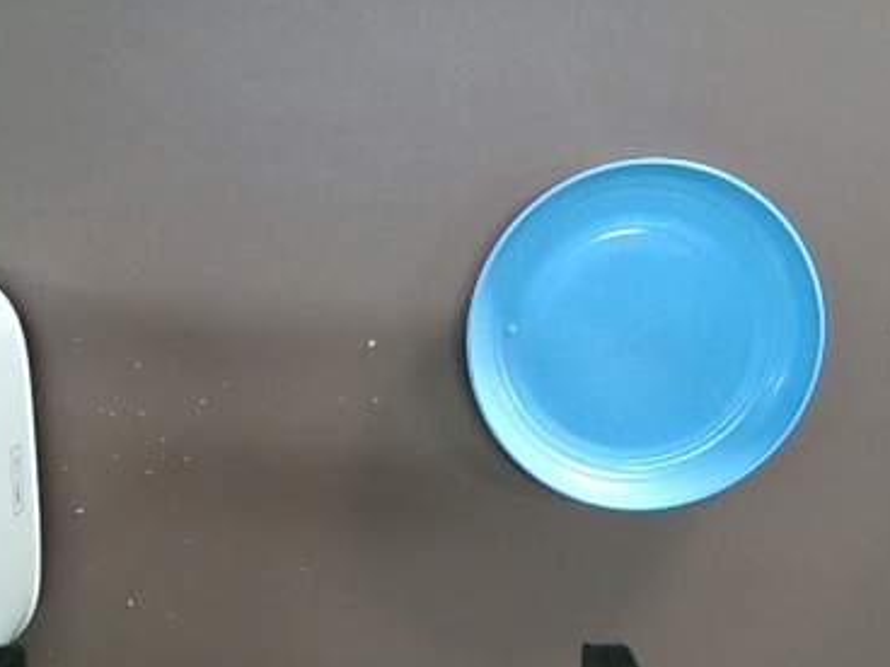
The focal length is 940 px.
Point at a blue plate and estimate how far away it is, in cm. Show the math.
Position in the image: (644, 329)
Endpoints: (467, 334), (823, 334)
Size in the image = 823 - 467 = 356 px
Real size: about 19.7 cm
Distance = focal length * real size / size in the image = 940 * 19.7 / 356 = 52.0 cm
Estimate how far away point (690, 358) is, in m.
0.538
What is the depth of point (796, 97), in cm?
52.3
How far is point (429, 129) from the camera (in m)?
0.523
